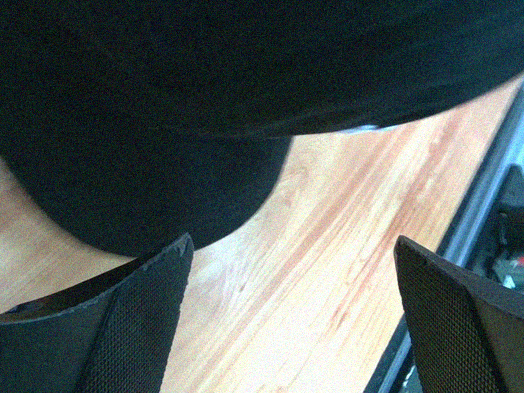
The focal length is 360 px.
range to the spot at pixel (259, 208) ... 24 cm
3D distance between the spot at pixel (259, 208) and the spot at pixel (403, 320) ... 18 cm
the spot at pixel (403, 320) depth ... 31 cm
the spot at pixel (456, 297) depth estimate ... 9 cm
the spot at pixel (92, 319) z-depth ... 8 cm
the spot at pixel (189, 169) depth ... 22 cm
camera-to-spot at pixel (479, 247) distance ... 37 cm
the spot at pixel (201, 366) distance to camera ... 21 cm
